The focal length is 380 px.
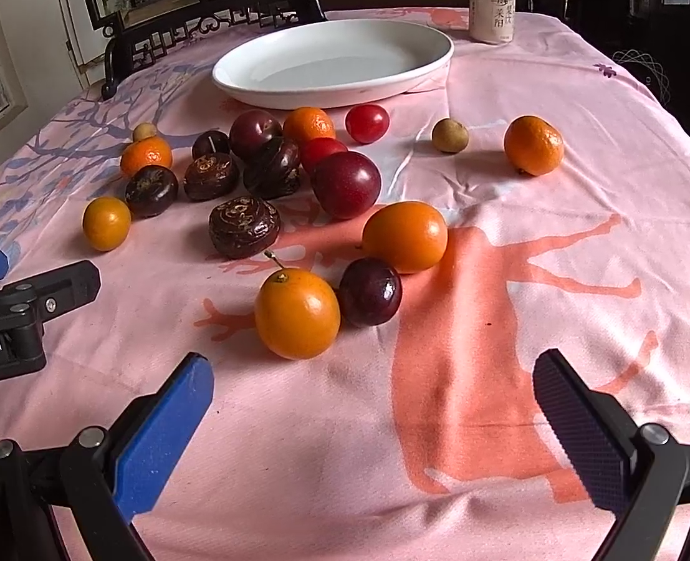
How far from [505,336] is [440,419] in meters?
0.048

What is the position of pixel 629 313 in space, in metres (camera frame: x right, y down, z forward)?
(0.137, 0.020, 0.149)

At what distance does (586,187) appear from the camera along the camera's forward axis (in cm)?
21.1

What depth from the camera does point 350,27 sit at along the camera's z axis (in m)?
0.426

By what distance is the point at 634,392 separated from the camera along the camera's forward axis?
0.125 meters

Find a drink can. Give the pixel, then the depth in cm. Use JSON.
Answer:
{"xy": [493, 11], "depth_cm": 38.5}

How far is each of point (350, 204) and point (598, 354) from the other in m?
0.146

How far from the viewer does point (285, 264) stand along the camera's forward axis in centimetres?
20.0

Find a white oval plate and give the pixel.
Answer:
[425, 66]

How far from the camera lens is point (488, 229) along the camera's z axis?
7.76 inches

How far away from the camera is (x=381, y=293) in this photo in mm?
158

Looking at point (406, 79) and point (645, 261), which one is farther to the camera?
point (406, 79)

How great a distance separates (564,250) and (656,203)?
97 mm

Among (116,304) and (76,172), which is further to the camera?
(76,172)

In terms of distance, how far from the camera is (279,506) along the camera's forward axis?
12.4cm

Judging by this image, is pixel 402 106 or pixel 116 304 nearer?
pixel 116 304

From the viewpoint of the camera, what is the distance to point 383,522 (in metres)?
0.109

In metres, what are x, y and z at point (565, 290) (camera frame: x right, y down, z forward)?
(0.106, 0.007, 0.165)

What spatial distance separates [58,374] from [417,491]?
0.629ft
